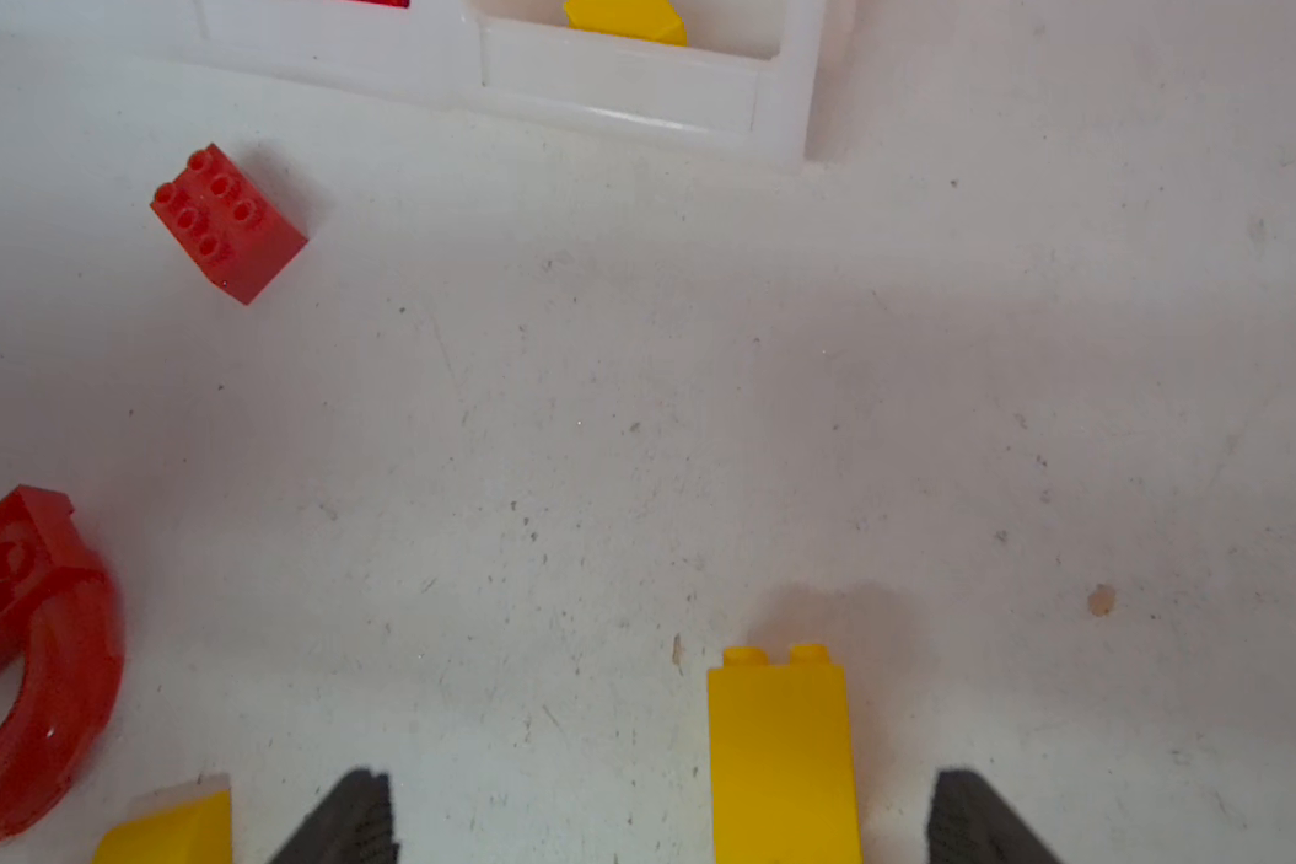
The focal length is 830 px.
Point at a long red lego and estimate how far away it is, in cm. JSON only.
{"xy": [240, 239], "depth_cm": 29.4}
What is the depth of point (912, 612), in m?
0.222
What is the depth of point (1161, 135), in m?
0.252
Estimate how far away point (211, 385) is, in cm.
29.9
